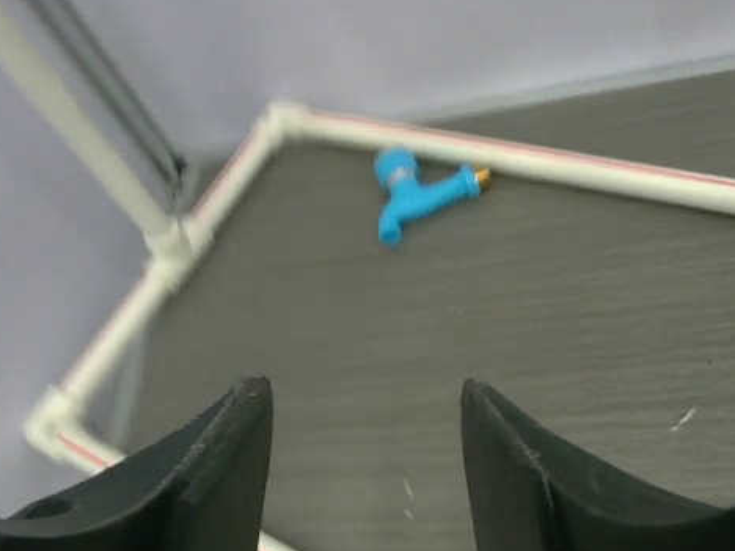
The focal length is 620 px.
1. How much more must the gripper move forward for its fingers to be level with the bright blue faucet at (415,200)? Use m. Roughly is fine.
Measured along the approach axis, the fingertips are short of the bright blue faucet at (415,200) by 0.34 m.
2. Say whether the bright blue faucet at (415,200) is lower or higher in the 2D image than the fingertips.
In the 2D image, the bright blue faucet at (415,200) appears higher than the fingertips.
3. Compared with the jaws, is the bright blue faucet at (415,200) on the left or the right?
In this image, the bright blue faucet at (415,200) sits on the gripper's right.
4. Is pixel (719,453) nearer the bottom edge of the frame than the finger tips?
Yes.
